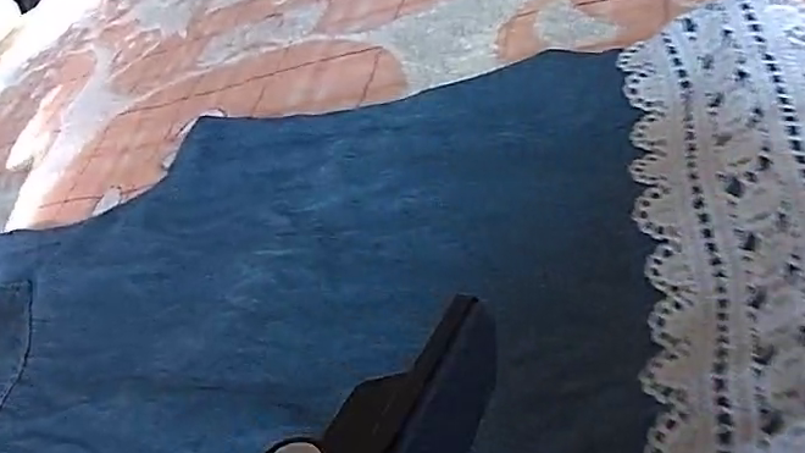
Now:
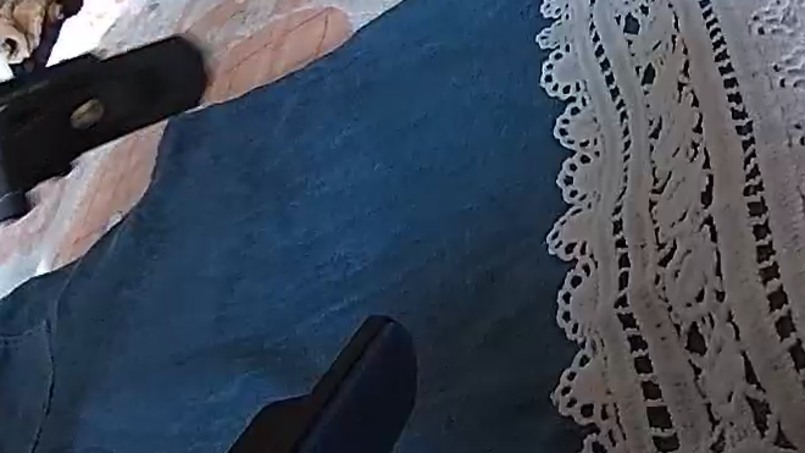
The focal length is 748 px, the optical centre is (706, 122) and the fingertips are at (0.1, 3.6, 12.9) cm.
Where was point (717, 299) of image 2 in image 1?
out of view
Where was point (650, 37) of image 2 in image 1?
[755, 205]
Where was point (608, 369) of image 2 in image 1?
out of view
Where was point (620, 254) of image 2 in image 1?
[721, 411]
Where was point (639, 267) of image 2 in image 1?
[742, 428]
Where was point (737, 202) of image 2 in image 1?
out of view
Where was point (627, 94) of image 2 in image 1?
[726, 254]
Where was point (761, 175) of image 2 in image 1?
out of view
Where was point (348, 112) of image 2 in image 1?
[410, 179]
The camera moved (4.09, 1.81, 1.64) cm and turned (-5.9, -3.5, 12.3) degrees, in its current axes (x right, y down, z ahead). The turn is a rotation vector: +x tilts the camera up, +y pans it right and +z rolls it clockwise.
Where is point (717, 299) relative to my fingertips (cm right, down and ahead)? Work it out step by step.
Match in image 1: out of view, so can't triangulate
Depth ≈ 12.3 cm
Right of the camera = (x - centre x) × depth / focal length = (717 - 706) × 12.3 / 748 = 0.2 cm
Down from the camera = (y - centre y) × depth / focal length = (299 - 122) × 12.3 / 748 = 2.9 cm
From the fingertips = (right, down, depth) - fingertips = (0.2, 2.9, 12.3) - (0.1, 3.6, 12.9) = (0.1, -0.7, -0.6) cm
Between the fingers? yes
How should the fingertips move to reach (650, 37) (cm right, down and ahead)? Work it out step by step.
Match in image 1: (755, 205)
Lens distortion: small
With the camera's turn undone = (755, 205) rotated by (5.9, 3.5, -12.3) degrees = (809, 111)
Shift in x = 809 - 650 = 159 px
Pixels from centre = 809 - 706 = 103 px
Depth = (focal length × move right - pixels from centre × move ahead) / shift = (748 × 4.09 - 103 × 1.64) / 159 = (3059.32 - 168.92) / 159 = 2890.4 / 159 = 18.2 cm
Right of the camera = (x - centre x) × depth / focal length = (650 - 706) × 18.2 / 748 = -1.4 cm
Down from the camera = (y - centre y) × depth / focal length = (37 - 122) × 18.2 / 748 = -2.1 cm
From the fingertips = (right, down, depth) - fingertips = (-1.4, -2.1, 18.2) - (0.1, 3.6, 12.9) = (-1.5, -5.7, 5.3) cm
Between the fingers? no
